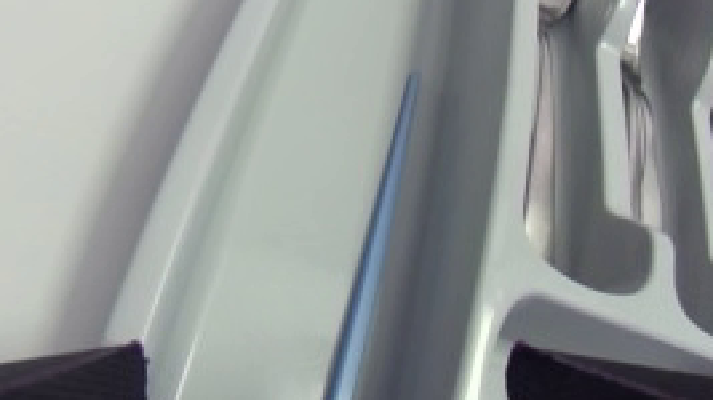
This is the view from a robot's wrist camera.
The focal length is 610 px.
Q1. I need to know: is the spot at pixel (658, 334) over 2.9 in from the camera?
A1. Yep

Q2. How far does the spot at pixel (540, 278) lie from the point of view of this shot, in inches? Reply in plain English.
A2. The range from the camera to the spot at pixel (540, 278) is 6.4 in.

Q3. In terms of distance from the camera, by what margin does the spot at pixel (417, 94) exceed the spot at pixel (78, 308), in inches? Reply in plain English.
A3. The depth of the spot at pixel (417, 94) minus the depth of the spot at pixel (78, 308) comes out to 3.0 in.

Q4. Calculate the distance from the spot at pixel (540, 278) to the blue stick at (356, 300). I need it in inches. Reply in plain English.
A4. Measured in 3D, the distance from the spot at pixel (540, 278) to the blue stick at (356, 300) is 2.3 in.

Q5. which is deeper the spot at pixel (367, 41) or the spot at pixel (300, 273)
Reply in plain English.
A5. Seen from the camera, of the spot at pixel (367, 41) and the spot at pixel (300, 273) the further one is the spot at pixel (367, 41).

